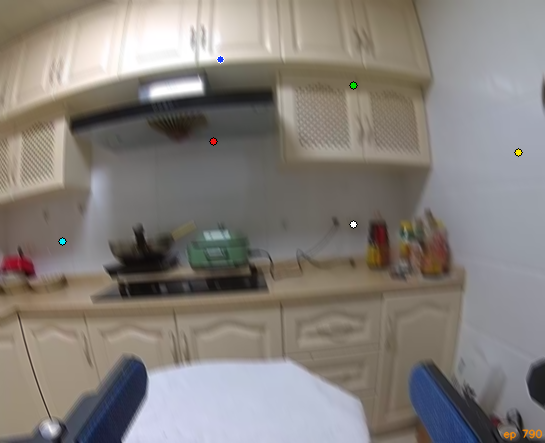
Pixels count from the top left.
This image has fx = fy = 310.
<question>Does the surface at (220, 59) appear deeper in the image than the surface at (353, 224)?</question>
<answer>No</answer>
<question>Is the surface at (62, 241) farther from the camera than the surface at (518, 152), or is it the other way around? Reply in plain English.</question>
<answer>The surface at (62, 241) is the more distant one.</answer>
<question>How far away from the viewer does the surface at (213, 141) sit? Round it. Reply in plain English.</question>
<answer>That's 1.6 m.</answer>
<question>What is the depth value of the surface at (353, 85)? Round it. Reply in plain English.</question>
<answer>About 1.4 m.</answer>
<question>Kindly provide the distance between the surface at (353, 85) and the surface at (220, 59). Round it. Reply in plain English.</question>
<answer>About 0.6 m, straight-line.</answer>
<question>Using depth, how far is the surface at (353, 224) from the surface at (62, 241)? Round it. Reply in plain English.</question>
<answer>Looks like 1.6 m.</answer>
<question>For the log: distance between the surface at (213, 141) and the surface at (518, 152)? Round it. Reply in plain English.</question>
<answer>About 1.3 m, straight-line.</answer>
